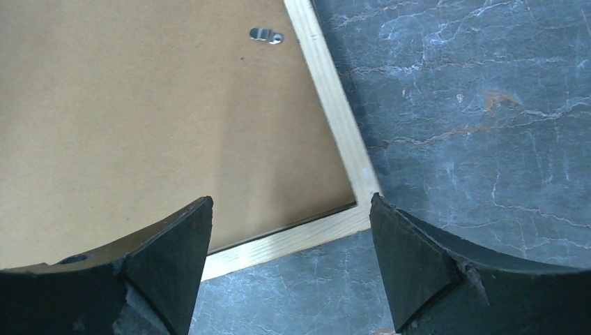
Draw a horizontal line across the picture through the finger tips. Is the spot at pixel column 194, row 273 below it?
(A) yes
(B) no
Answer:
A
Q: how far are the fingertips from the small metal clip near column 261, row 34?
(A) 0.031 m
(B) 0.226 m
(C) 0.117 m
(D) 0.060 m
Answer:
C
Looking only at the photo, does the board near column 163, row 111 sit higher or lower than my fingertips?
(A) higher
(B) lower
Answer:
A
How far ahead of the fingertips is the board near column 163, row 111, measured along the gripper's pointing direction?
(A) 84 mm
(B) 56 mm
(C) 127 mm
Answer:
A
